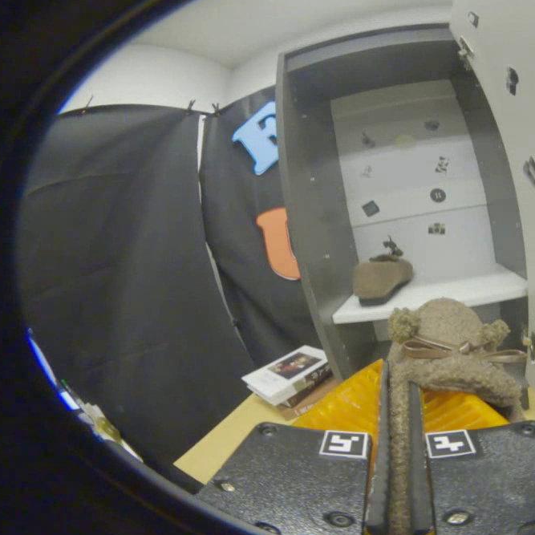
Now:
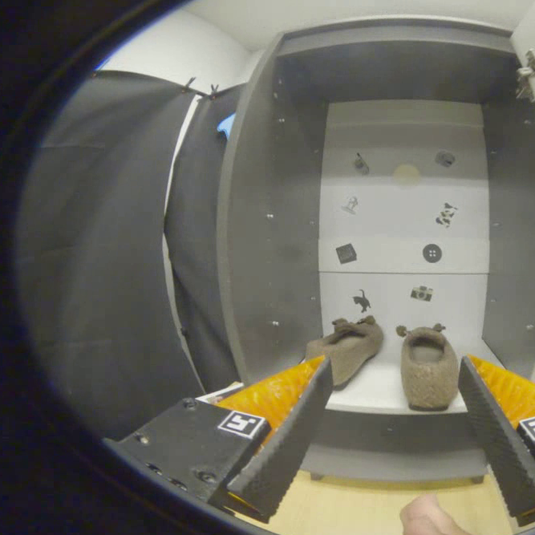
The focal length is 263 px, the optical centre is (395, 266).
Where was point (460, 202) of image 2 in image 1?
[450, 154]
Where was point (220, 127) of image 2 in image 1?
[235, 137]
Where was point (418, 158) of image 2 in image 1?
[410, 128]
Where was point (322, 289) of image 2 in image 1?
[357, 241]
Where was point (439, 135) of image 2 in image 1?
[422, 109]
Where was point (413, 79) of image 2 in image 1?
[389, 71]
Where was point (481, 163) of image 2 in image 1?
[461, 122]
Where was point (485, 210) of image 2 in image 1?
[472, 156]
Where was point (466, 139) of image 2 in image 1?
[444, 107]
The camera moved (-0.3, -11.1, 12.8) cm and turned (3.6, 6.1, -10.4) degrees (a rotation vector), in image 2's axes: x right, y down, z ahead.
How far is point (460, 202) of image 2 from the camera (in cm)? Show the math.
Match in image 1: (450, 154)
Lens distortion: too large to triangulate
Depth: about 50.6 cm
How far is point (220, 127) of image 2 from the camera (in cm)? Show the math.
Match in image 1: (235, 137)
Lens distortion: too large to triangulate
Depth: about 70.4 cm
